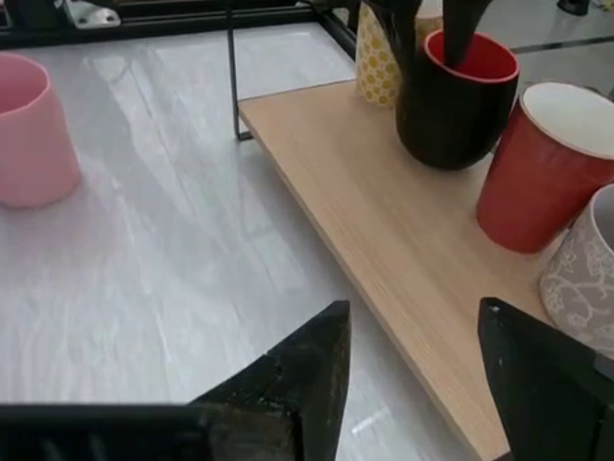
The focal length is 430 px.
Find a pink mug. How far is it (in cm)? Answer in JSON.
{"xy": [5, 137], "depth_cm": 30.6}
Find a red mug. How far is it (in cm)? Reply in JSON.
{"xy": [572, 141], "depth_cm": 28.6}
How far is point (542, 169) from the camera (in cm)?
30.4
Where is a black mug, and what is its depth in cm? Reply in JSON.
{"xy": [456, 100], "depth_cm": 35.2}
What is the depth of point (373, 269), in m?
0.340
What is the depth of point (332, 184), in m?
0.387
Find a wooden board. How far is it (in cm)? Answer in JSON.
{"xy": [388, 207], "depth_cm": 38.5}
